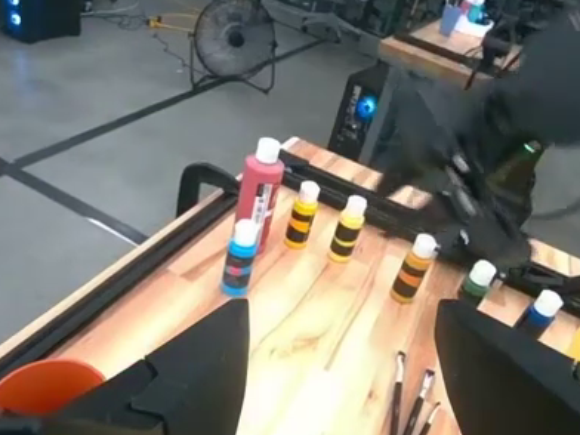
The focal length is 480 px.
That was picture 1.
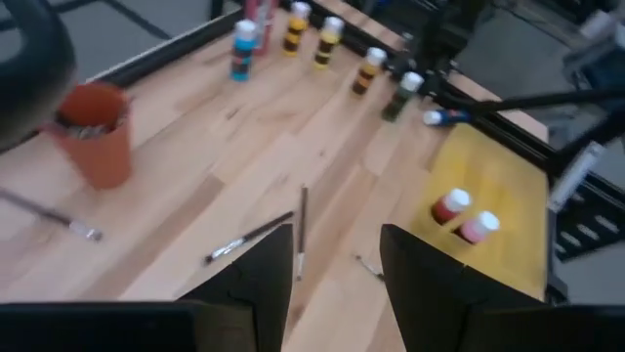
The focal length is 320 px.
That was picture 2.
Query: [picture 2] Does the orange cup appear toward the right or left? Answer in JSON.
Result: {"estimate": "left"}
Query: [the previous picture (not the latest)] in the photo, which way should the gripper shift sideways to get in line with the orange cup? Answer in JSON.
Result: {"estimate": "left"}
